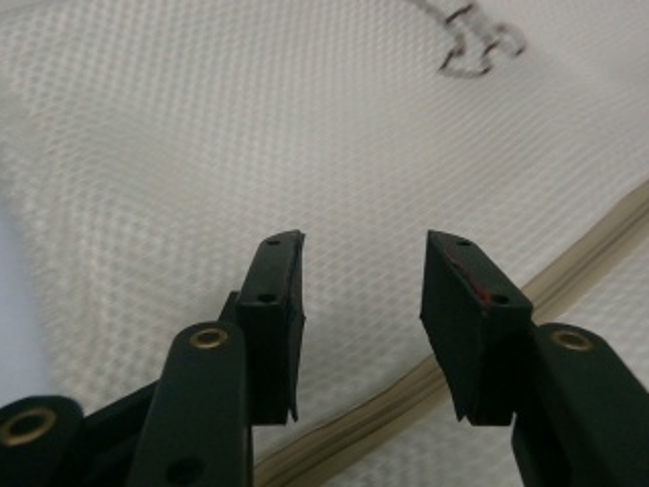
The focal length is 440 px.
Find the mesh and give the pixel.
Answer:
(197,130)

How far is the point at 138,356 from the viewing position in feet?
0.358

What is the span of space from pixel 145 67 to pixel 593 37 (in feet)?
0.662

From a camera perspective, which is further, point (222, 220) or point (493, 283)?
point (222, 220)

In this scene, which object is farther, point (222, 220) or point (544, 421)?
point (222, 220)

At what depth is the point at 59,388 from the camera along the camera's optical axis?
0.097 metres

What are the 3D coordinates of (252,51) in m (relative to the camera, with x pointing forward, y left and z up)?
(0.177, 0.029, 0.077)

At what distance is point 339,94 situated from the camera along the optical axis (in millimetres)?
175

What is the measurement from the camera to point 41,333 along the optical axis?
11.8cm

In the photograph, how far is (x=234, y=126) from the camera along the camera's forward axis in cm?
16.1

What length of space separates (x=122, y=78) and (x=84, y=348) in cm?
9.8

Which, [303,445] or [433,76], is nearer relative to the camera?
[303,445]

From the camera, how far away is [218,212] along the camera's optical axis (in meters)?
0.143

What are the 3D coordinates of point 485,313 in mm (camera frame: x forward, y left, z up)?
(73, -27, -12)

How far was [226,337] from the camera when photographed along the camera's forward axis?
0.069 m

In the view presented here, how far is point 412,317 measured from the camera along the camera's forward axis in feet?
0.405

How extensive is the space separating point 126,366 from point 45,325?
0.031 meters

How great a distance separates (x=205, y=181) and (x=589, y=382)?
123mm
